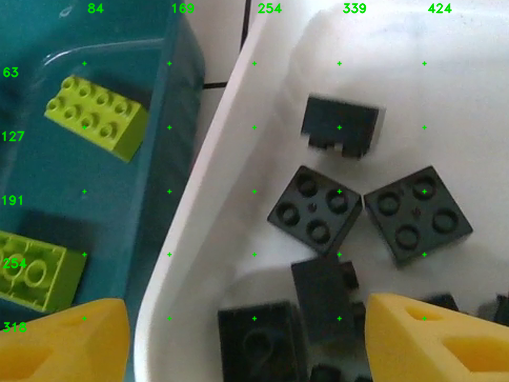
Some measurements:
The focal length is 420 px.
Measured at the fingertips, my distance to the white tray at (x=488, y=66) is 18.5 cm.
